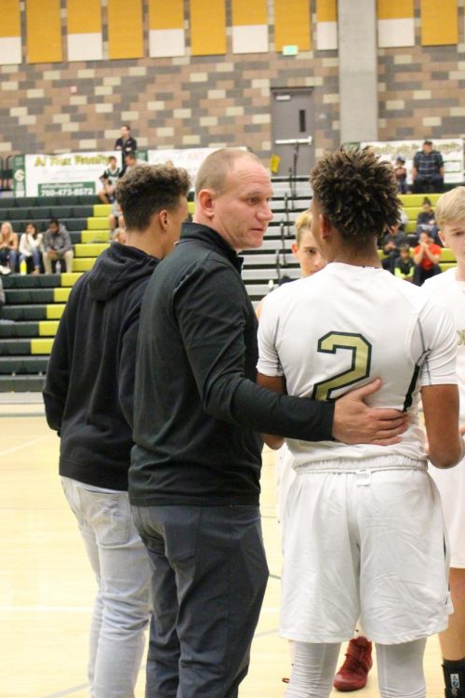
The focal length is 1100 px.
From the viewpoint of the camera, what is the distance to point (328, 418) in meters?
2.36

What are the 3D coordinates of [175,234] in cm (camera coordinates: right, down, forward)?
(-16, -32, 305)

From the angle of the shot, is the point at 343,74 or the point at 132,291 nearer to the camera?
the point at 132,291

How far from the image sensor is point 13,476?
888 centimetres

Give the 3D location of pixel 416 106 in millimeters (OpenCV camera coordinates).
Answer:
(3853, -5082, 23077)

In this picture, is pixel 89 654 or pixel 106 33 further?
pixel 106 33

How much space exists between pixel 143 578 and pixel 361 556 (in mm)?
871

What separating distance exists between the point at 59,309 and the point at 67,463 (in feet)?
47.6

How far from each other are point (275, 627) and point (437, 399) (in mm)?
2574

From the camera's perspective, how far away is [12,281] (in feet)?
59.3

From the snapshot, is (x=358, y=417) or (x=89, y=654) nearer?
(x=358, y=417)

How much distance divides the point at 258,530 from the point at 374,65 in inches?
838

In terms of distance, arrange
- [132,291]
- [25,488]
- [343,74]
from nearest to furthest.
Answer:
[132,291] → [25,488] → [343,74]

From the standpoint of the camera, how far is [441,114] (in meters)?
23.1

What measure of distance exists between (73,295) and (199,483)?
0.95m

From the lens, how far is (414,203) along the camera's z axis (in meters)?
19.5

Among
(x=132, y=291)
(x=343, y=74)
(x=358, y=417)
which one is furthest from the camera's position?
(x=343, y=74)

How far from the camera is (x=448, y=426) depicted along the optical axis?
243 cm

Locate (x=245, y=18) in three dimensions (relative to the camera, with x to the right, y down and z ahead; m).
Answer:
(0.26, -6.97, 23.22)

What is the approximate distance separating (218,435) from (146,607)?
858 millimetres

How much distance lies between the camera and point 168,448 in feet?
8.06

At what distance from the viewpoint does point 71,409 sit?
3192mm

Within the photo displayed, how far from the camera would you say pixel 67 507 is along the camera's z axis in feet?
24.7
